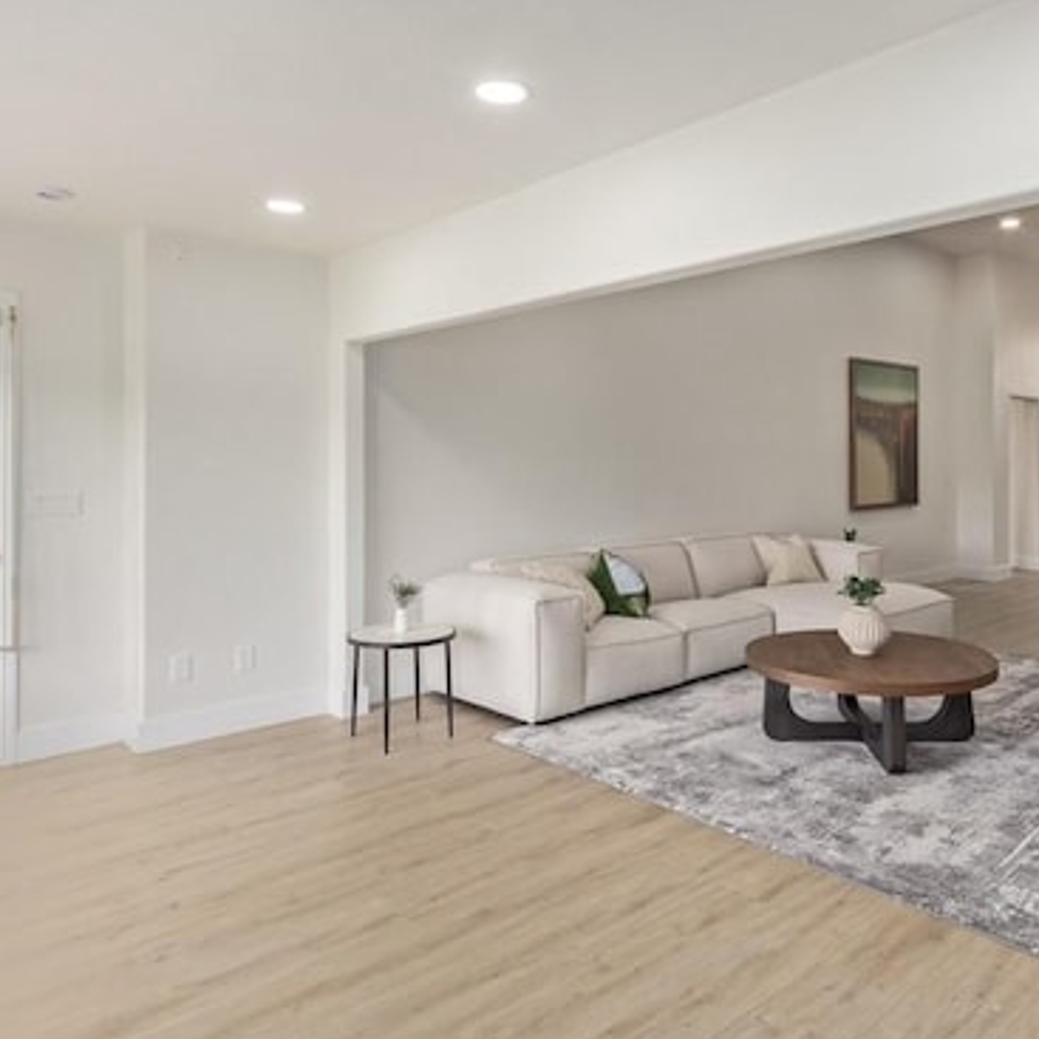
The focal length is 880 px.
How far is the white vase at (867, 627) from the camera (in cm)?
396.1
